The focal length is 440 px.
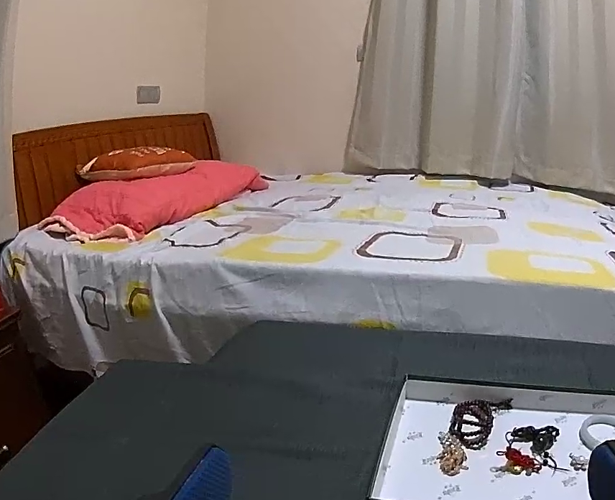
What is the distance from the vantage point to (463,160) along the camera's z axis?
1.946 m

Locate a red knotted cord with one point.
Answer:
[516, 459]

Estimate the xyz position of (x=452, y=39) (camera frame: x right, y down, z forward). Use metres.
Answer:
(0.599, -0.988, 1.798)

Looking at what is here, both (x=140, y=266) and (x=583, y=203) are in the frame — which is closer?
(x=140, y=266)

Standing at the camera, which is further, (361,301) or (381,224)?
(381,224)

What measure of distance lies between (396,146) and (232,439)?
1.812 m

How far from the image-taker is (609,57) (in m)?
1.546

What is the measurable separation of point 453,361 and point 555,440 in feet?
0.766

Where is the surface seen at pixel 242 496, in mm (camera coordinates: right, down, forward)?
(-74, 232, 382)

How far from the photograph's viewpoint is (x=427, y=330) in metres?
0.723

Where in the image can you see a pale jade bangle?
[606,430]

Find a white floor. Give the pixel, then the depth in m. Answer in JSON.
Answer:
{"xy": [566, 492], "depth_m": 0.325}

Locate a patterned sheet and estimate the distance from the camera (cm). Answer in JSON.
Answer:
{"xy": [396, 264], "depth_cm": 83.7}

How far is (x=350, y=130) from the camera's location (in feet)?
7.174

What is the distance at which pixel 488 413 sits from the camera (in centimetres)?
45.4

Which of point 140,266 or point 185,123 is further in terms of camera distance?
point 185,123

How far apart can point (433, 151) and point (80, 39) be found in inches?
65.62

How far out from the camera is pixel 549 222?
1.188m

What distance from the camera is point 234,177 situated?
1770mm

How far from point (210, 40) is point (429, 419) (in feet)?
7.916

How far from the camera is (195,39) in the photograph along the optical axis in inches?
87.67

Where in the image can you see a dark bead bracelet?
[472,423]
